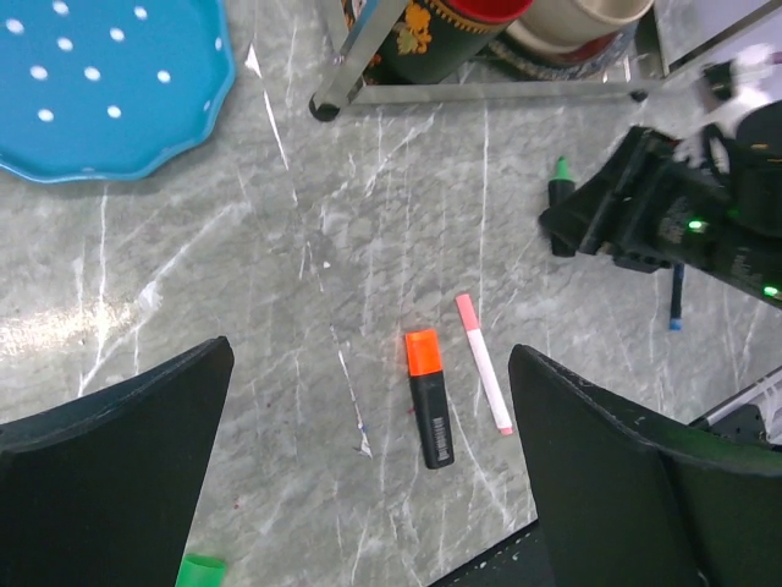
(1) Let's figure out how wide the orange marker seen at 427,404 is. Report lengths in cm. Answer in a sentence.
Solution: The orange marker seen at 427,404 measures 2.6 centimetres across.
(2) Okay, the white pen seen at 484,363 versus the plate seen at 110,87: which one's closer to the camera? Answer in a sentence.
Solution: Of the white pen seen at 484,363 and the plate seen at 110,87, the shallower in depth is the plate.
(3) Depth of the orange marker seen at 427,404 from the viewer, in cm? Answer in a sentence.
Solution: Seen from the camera, the orange marker seen at 427,404 lies at a depth of 36.3 centimetres.
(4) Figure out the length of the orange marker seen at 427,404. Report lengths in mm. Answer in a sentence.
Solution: Measured along its longest side, the orange marker seen at 427,404 is about 105 millimetres.
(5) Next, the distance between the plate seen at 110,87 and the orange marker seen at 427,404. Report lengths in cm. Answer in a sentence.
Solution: The distance separating the plate seen at 110,87 and the orange marker seen at 427,404 is roughly 30.5 centimetres.
